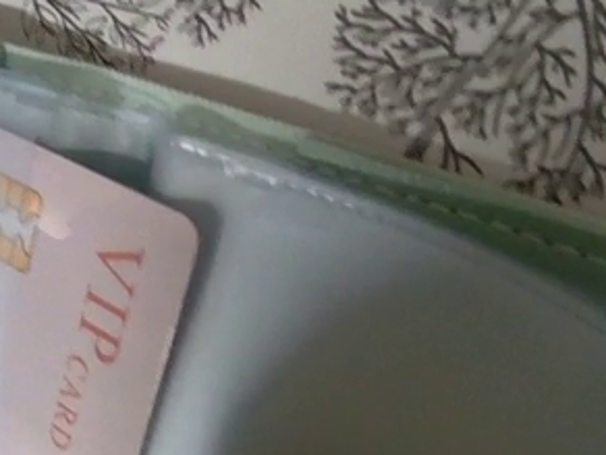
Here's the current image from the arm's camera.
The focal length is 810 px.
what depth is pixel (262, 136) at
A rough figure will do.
10 cm

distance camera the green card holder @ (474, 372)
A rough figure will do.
9 cm

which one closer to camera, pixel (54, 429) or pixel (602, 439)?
Pixel (602, 439)

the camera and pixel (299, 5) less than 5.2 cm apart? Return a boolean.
False

